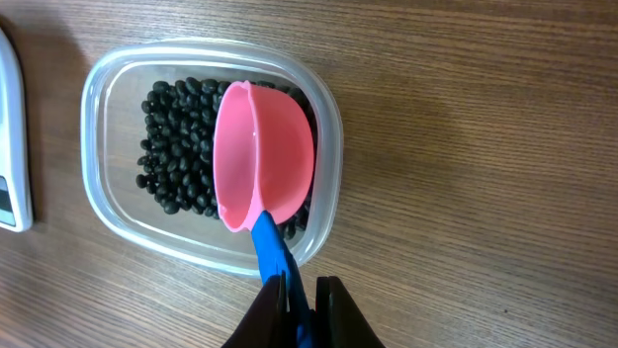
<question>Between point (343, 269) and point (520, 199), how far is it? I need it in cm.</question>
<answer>12.1 cm</answer>
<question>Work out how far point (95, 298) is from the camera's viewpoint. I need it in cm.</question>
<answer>32.7 cm</answer>
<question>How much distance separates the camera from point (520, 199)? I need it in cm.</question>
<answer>18.7 cm</answer>
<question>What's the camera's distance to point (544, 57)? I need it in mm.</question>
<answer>174 mm</answer>
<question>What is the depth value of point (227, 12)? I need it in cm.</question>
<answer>23.2 cm</answer>
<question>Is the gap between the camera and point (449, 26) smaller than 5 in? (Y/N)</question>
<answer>N</answer>
